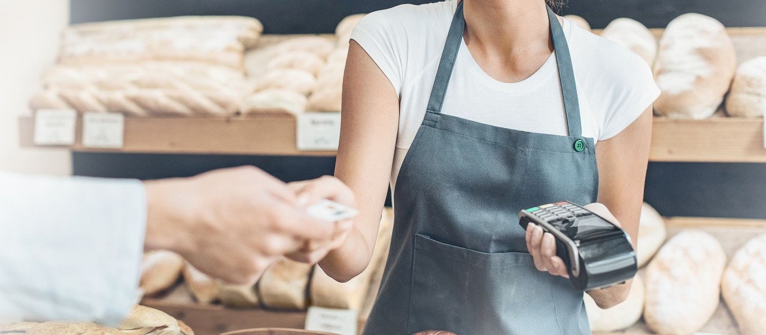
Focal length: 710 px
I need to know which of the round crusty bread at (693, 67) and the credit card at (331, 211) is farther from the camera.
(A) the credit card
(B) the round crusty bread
B
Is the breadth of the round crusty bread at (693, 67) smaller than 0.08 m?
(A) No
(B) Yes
A
